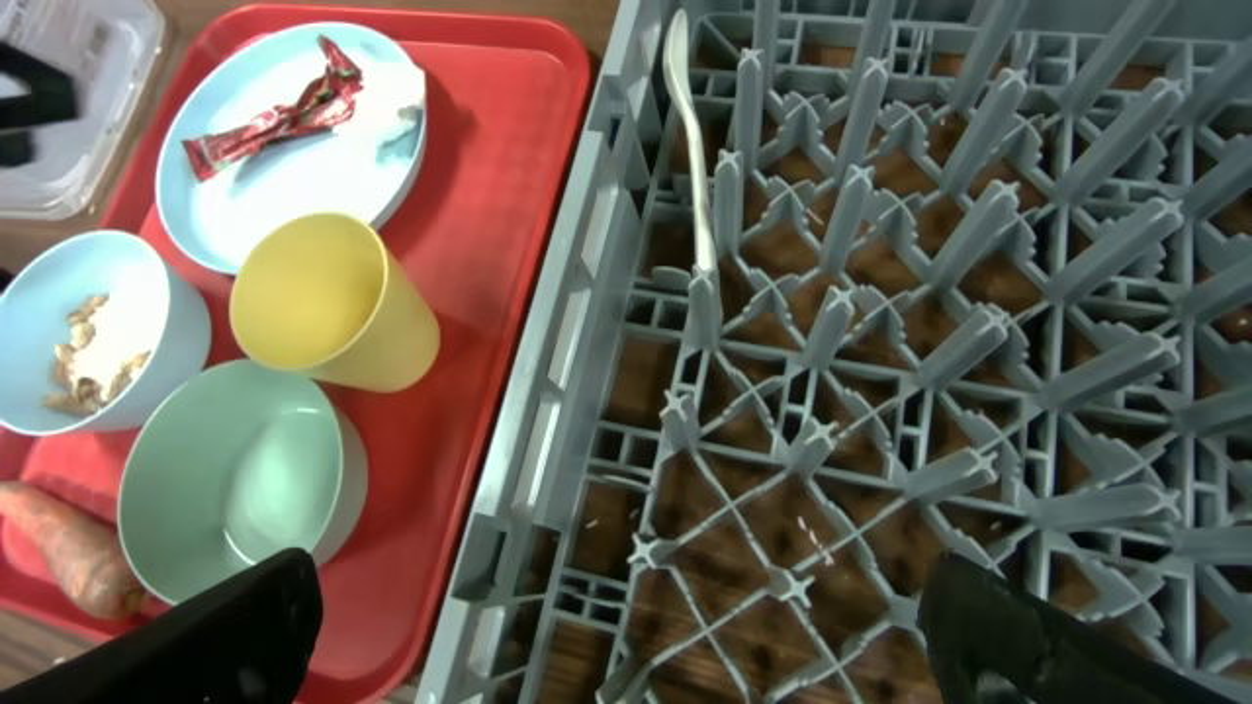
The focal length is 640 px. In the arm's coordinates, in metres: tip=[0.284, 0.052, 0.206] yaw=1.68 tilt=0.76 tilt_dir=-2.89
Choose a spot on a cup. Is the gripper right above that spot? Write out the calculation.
Cup: pixel (333, 315)
Going straight down, the gripper lands at: (681, 571)
Gap right in the picture ≈ -0.174 m
Gap up in the picture ≈ 0.121 m
Picture right, in the arm's axes = (cos(yaw), sin(yaw)) = (cos(1.68), sin(1.68)) = (-0.109, 0.994)
Picture up, in the arm's axes = (-sin(yaw), cos(yaw)) = (-0.994, -0.109)
Move = gap right * picture right + gap up * picture up = -0.174 * (-0.109, 0.994) + 0.121 * (-0.994, -0.109) = (-0.101, -0.186) m
Target = tip + move = (0.284, 0.052) + (-0.101, -0.186) = (0.183, -0.134) m
Distance to move = sqrt((-0.101)^2 + (-0.186)^2) = 0.212 m
Lined up (within 0.02 m)? 0.212 >= 0.02, so no
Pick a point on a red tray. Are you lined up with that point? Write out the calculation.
Red tray: pixel (505, 65)
Going straight down, the gripper lands at: (681, 571)
Gap right in the picture ≈ -0.107 m
Gap up in the picture ≈ 0.306 m
Picture right, in the arm's axes = (cos(yaw), sin(yaw)) = (cos(1.68), sin(1.68)) = (-0.109, 0.994)
Picture up, in the arm's axes = (-sin(yaw), cos(yaw)) = (-0.994, -0.109)
Move = gap right * picture right + gap up * picture up = -0.107 * (-0.109, 0.994) + 0.306 * (-0.994, -0.109) = (-0.293, -0.140) m
Target = tip + move = (0.284, 0.052) + (-0.293, -0.140) = (-0.009, -0.088) m
Distance to move = sqrt((-0.293)^2 + (-0.140)^2) = 0.325 m
Lined up (within 0.02 m)? 0.325 >= 0.02, so no
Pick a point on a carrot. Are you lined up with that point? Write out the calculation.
Carrot: pixel (75, 540)
Going straight down, the gripper lands at: (681, 571)
Gap right in the picture ≈ -0.310 m
Gap up in the picture ≈ 0.010 m
Picture right, in the arm's axes = (cos(yaw), sin(yaw)) = (cos(1.68), sin(1.68)) = (-0.109, 0.994)
Picture up, in the arm's axes = (-sin(yaw), cos(yaw)) = (-0.994, -0.109)
Move = gap right * picture right + gap up * picture up = -0.310 * (-0.109, 0.994) + 0.010 * (-0.994, -0.109) = (0.024, -0.309) m
Target = tip + move = (0.284, 0.052) + (0.024, -0.309) = (0.308, -0.257) m
Distance to move = sqrt(0.024^2 + (-0.309)^2) = 0.310 m
Lined up (within 0.02 m)? 0.310 >= 0.02, so no
